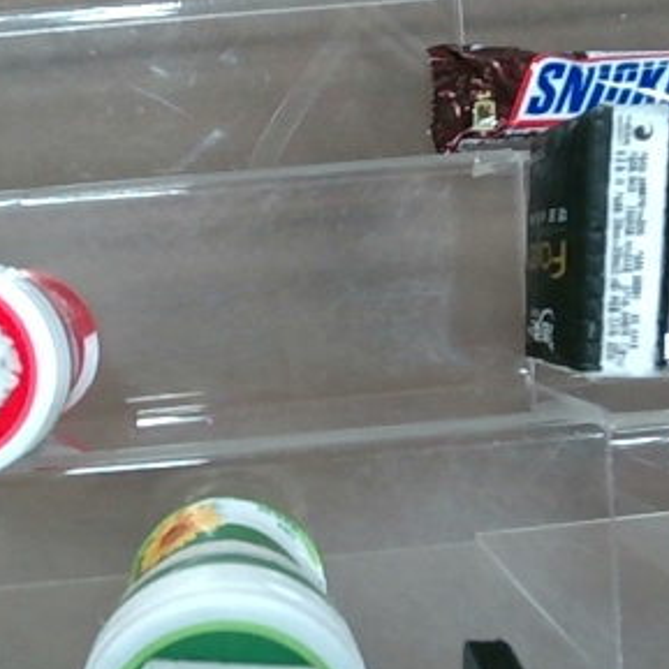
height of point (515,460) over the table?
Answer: ~143 mm
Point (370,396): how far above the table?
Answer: ~80 mm
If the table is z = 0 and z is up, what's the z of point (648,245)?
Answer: ~142 mm
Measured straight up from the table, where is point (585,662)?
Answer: ~143 mm
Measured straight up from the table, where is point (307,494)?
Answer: ~144 mm
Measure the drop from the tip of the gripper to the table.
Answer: ~231 mm
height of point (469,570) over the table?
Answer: ~142 mm
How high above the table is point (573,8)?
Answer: ~0 mm
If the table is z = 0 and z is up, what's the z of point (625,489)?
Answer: ~143 mm
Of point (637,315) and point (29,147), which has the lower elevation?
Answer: point (29,147)
